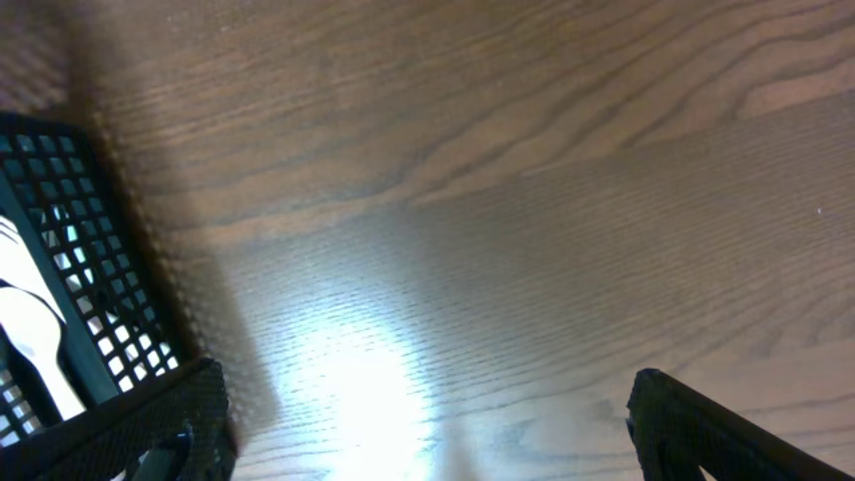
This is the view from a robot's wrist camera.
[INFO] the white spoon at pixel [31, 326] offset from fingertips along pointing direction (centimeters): 16
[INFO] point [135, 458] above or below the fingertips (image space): below
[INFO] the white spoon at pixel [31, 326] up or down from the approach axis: down
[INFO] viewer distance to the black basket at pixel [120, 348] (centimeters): 24
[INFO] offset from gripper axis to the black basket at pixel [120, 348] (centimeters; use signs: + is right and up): [-17, -9]
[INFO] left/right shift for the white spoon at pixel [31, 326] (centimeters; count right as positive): -26
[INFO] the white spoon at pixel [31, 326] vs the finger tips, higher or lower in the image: higher
